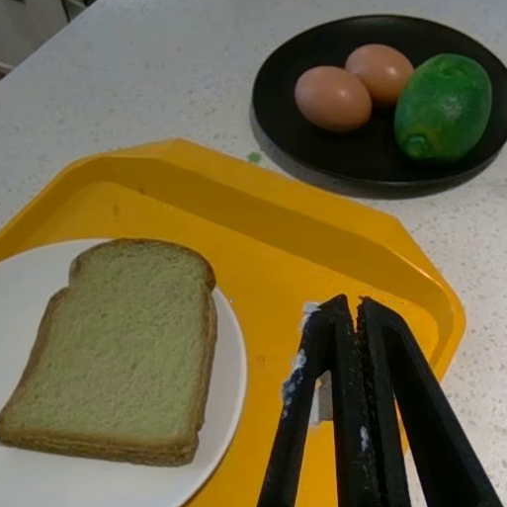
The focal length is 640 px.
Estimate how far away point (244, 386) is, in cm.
35.8
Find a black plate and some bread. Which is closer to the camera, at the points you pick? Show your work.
Black plate: pixel (357, 157), depth: about 46.9 cm
Bread: pixel (107, 402), depth: about 34.7 cm
Depths: 34.7 < 46.9
Closer: bread
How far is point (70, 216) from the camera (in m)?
0.451
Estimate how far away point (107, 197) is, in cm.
46.1
